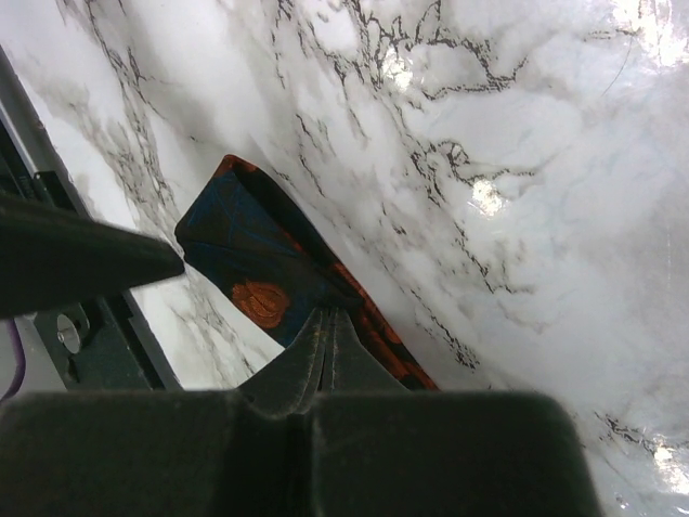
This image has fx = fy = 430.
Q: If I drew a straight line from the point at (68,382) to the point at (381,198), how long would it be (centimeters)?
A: 32.8 cm
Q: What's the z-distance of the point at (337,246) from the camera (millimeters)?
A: 152 mm
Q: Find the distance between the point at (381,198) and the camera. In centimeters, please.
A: 13.7 cm
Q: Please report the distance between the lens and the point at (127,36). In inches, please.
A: 7.5 in
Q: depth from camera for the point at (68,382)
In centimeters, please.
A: 33.7 cm
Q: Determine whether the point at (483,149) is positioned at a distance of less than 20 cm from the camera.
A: yes
